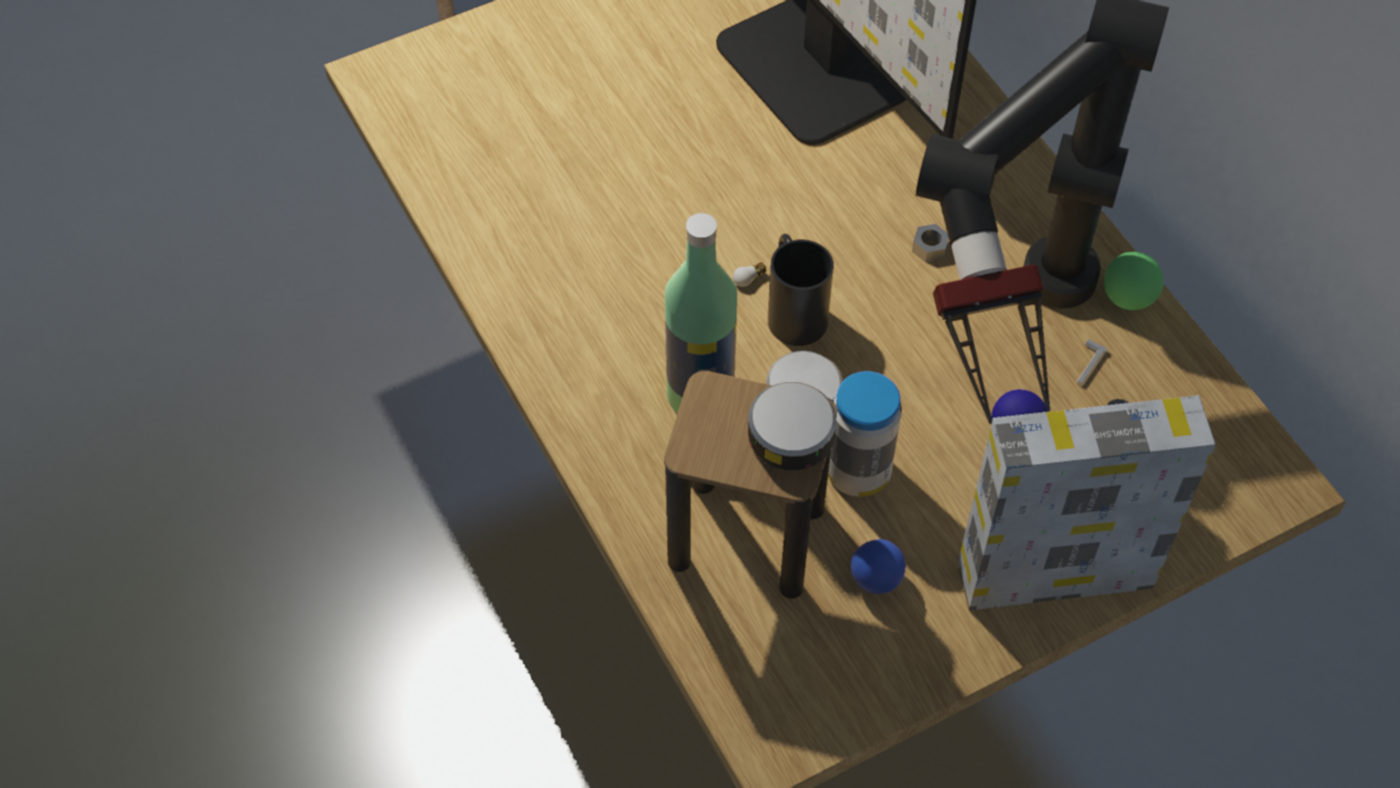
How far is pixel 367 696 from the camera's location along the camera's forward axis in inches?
102.74

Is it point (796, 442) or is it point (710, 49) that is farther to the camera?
point (710, 49)

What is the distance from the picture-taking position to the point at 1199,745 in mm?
2573

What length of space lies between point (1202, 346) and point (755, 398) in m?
0.612

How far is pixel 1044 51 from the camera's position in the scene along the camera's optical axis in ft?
10.745

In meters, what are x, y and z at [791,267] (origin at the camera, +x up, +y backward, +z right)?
(0.143, -2.145, 0.103)

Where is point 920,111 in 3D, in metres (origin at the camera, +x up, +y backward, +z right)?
(0.326, -2.192, 0.255)

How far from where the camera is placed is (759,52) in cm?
239.6

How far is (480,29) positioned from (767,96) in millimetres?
385

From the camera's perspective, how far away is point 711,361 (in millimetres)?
2008

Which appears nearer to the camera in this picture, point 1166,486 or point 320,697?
point 1166,486

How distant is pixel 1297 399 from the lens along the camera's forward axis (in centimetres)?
288.2

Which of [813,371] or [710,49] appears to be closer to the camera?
[813,371]

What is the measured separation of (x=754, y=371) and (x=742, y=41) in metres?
0.498

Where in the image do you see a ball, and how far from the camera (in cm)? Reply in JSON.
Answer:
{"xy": [878, 566], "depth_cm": 194.4}

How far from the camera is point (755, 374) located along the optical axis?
7.017ft

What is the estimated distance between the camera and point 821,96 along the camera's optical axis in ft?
7.727

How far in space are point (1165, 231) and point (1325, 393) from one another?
1.220ft
